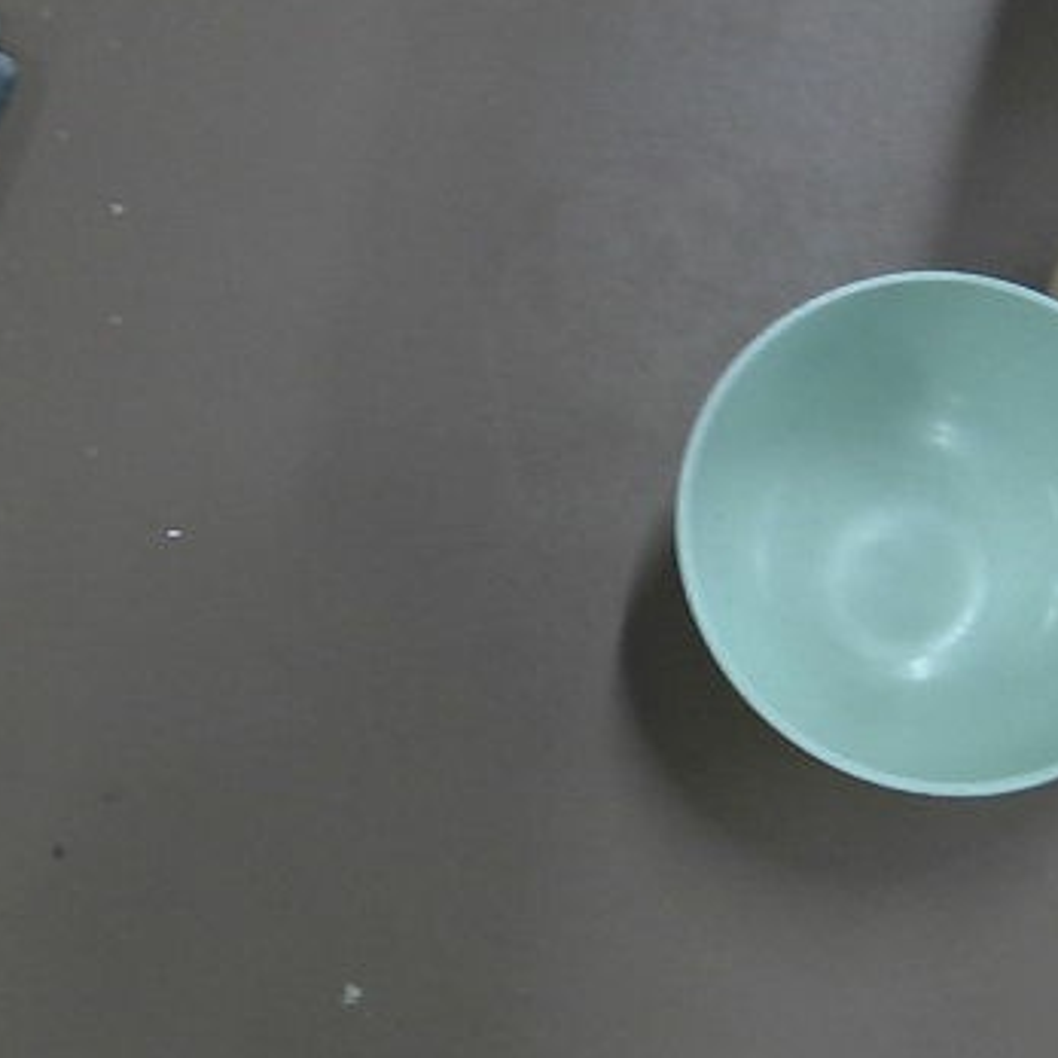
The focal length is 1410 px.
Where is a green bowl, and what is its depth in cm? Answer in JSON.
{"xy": [946, 519], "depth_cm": 39.7}
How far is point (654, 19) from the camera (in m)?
0.438
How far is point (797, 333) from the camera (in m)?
0.361
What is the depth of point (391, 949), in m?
0.381
